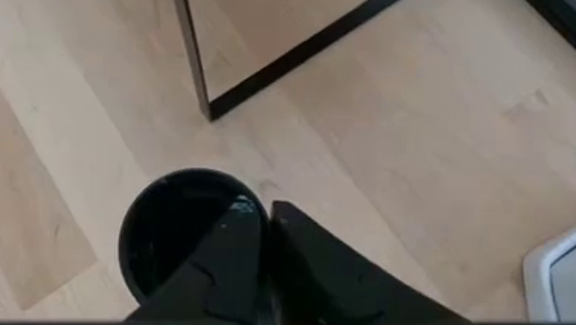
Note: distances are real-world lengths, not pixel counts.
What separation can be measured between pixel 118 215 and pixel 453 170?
190 millimetres

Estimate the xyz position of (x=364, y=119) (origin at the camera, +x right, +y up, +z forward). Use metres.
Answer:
(0.043, 0.025, 0.294)

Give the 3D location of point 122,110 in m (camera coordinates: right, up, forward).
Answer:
(-0.098, 0.031, 0.277)

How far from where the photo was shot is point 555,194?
298mm

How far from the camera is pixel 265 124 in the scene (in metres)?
0.286

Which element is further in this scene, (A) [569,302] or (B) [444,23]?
(B) [444,23]

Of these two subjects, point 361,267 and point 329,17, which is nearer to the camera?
point 361,267

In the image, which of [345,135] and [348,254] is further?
[345,135]

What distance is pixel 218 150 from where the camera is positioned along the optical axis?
27.9cm

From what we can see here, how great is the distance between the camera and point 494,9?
12.70 inches

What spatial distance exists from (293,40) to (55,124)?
0.498 ft

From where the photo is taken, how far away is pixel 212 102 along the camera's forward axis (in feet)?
0.930

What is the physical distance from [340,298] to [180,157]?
0.223 metres

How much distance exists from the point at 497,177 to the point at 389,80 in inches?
3.18

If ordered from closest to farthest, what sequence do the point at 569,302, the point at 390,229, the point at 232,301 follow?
1. the point at 232,301
2. the point at 569,302
3. the point at 390,229

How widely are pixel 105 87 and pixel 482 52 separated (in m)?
0.229

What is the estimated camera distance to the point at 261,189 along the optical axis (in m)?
0.278

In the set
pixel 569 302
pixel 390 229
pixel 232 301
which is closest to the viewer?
pixel 232 301

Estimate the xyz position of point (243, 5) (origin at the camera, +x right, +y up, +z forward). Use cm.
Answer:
(-2.9, 9.9, 30.3)

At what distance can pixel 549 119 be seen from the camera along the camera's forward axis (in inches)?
12.16

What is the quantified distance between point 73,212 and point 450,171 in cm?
21.3

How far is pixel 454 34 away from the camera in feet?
1.035

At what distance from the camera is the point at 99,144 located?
27.1cm
